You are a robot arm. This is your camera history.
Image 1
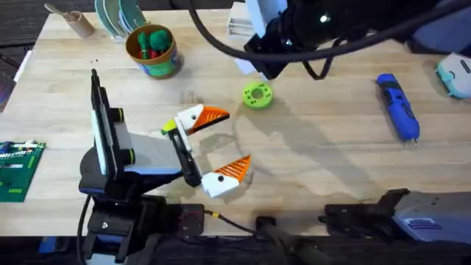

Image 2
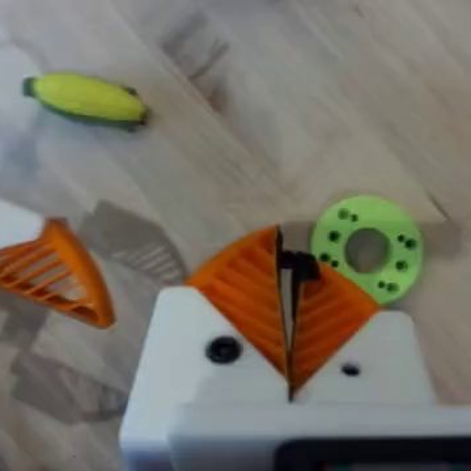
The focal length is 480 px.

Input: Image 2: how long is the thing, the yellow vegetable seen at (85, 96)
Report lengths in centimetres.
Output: About 9.6 centimeters
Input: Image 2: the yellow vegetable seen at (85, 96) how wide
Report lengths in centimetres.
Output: About 3.6 centimeters
